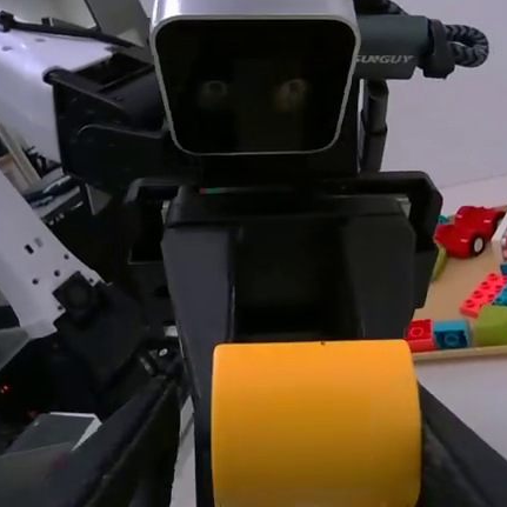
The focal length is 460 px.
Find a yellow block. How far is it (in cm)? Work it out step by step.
Location: (317, 427)
Opposite edges: (212, 423), (420, 423)
Apparent span = 420 − 212 = 208 px
Actual span ≈ 3.2 cm
Distance = focal length × actual span / apparent span = 460 × 3.2 / 208 = 7.1 cm
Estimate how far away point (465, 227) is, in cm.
58.2
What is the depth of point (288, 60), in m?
0.100
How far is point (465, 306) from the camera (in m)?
0.494
